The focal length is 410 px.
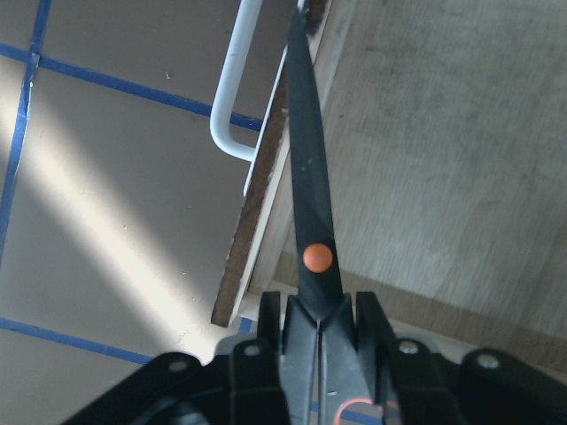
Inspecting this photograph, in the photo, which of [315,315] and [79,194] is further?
[79,194]

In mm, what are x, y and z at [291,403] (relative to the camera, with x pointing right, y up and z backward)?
(0, -66, -141)

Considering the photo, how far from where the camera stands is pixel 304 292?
0.455 ft

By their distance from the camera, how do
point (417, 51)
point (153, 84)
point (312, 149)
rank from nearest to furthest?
point (312, 149) < point (417, 51) < point (153, 84)

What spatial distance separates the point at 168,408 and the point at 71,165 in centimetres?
32.5

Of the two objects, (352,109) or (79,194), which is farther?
(79,194)

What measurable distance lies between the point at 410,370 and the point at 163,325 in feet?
1.08

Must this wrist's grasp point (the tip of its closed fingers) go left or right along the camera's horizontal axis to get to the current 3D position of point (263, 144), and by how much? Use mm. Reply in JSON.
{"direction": "left", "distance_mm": 24}

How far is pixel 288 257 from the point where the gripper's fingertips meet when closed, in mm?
95

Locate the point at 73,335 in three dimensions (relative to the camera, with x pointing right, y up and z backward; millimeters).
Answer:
(-203, -116, -386)

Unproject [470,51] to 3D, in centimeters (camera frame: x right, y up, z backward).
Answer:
(10.2, 9.1, -23.5)

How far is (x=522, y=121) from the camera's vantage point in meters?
0.23

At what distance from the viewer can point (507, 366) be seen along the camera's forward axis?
0.10 metres

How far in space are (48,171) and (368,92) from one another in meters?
0.29

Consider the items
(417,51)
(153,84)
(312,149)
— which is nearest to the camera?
(312,149)

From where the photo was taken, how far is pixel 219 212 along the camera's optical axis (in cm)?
36.9

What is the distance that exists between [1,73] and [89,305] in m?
0.22

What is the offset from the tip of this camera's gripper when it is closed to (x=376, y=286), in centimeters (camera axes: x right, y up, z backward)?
(4.1, -0.7, -9.4)

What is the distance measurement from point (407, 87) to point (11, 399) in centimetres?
45.0

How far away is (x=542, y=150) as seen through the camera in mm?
236

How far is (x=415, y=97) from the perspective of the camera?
9.45 inches

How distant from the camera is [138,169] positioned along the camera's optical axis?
363 mm

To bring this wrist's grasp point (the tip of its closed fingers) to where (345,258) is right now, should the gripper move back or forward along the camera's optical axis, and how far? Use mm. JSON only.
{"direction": "forward", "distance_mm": 94}

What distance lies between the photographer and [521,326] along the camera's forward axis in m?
0.25

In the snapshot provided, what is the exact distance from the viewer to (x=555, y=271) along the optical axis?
0.796 feet

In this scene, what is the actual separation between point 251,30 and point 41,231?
281 millimetres

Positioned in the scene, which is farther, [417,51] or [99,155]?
[99,155]
